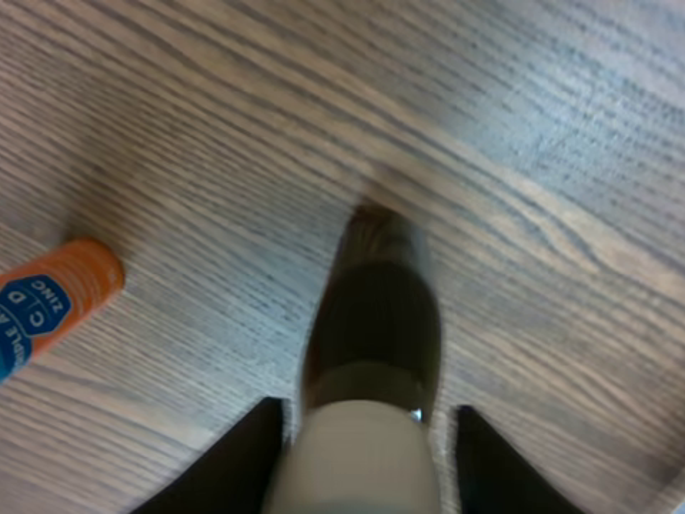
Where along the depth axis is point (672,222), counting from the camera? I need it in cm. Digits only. 15.0
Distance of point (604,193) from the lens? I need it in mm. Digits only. 150
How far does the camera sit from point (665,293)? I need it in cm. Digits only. 15.9
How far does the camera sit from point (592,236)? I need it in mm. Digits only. 155
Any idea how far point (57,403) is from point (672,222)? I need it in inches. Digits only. 10.3
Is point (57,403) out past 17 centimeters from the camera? yes
